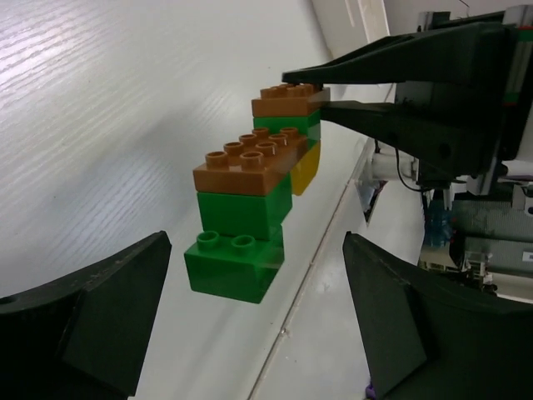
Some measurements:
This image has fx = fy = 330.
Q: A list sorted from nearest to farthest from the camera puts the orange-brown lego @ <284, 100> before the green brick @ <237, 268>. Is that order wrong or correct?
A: Wrong.
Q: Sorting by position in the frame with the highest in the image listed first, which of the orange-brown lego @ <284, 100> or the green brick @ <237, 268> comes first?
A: The orange-brown lego.
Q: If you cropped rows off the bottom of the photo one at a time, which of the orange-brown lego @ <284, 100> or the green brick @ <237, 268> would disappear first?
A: The green brick.
